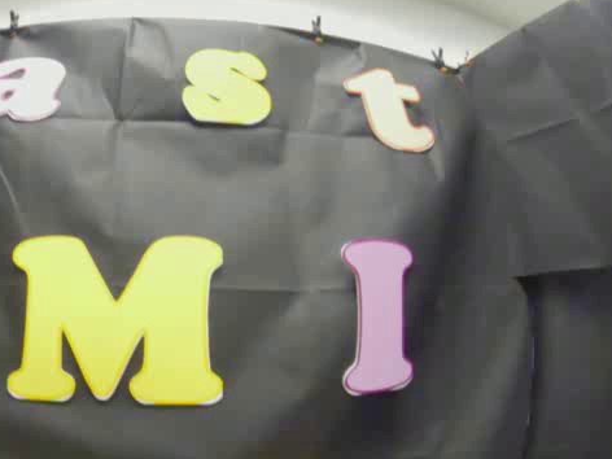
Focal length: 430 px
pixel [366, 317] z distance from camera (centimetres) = 74.4
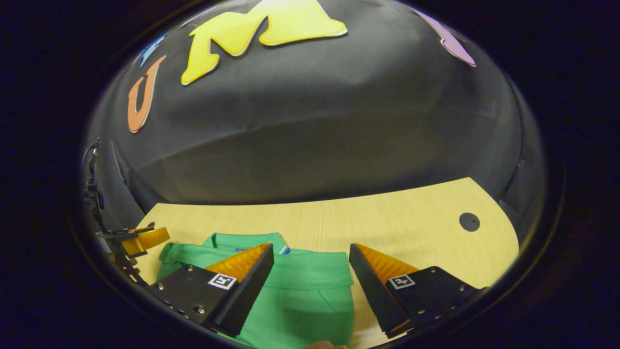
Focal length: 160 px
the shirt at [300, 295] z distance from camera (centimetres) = 14.1
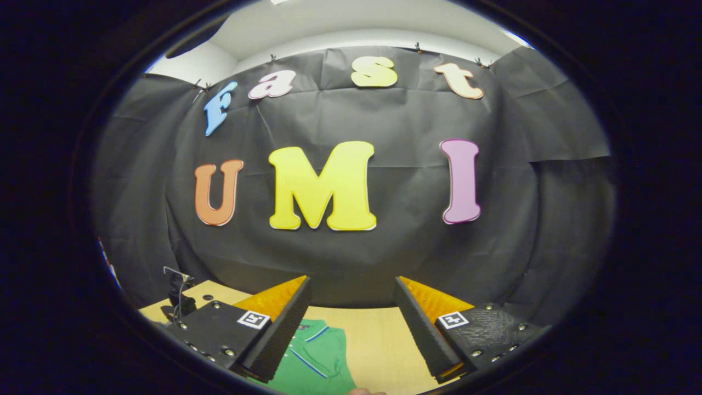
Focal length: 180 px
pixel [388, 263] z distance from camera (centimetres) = 51.0
